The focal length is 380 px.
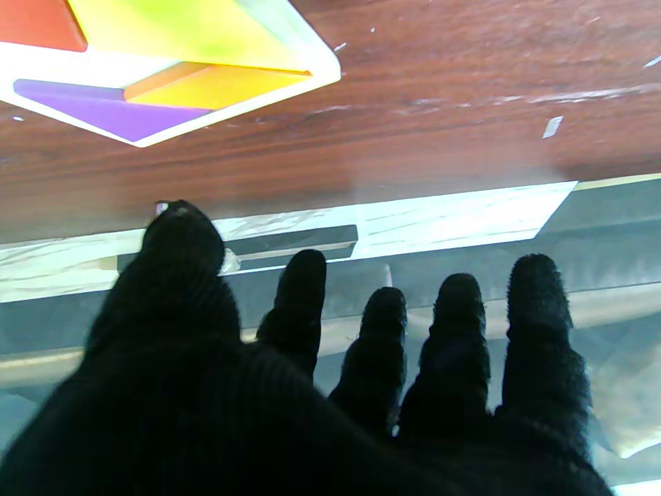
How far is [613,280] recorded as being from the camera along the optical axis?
50.8 centimetres

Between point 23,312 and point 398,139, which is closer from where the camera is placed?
point 398,139

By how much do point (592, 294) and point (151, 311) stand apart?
1.936 ft

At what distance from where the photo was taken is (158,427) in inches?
2.04

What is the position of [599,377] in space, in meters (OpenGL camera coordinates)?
(0.351, -0.169, -0.485)

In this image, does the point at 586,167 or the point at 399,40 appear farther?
the point at 586,167

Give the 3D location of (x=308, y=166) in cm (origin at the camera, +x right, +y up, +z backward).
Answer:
(-2.1, 7.7, -35.5)

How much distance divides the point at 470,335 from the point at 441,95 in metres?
0.18

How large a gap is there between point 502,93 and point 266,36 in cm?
16.9

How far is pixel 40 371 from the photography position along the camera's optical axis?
0.60 metres

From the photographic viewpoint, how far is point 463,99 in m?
0.26

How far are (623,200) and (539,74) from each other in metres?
0.39

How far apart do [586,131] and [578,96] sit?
8.0 cm

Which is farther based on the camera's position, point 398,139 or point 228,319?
point 398,139

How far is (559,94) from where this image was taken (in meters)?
0.26

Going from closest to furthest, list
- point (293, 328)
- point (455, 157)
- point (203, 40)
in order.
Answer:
point (293, 328)
point (203, 40)
point (455, 157)

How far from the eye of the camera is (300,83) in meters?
0.21

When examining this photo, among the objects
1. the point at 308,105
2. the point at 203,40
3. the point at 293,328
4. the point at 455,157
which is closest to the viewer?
the point at 293,328

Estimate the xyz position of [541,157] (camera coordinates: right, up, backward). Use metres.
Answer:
(0.218, 0.093, -0.383)

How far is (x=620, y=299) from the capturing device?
1.649 ft

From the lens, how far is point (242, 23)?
0.16 metres

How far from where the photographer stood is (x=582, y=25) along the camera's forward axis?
0.19m

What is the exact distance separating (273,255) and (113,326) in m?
0.49
